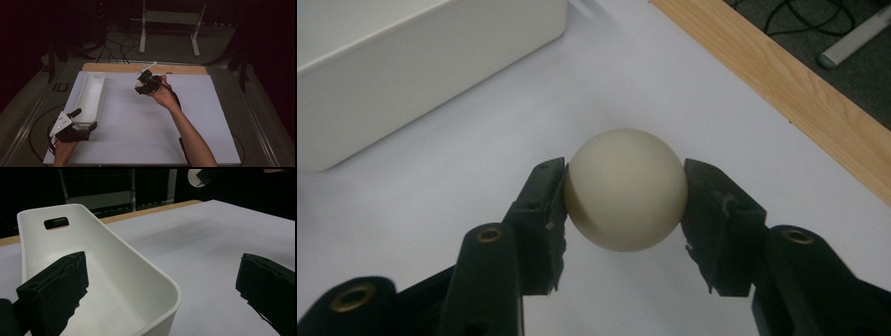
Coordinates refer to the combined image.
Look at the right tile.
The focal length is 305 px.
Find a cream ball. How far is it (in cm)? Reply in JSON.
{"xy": [626, 189], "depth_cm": 8.9}
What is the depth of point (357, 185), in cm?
24.7
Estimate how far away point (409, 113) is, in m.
0.254
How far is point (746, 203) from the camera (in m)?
0.073
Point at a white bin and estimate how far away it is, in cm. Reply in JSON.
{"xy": [402, 63], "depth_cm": 21.3}
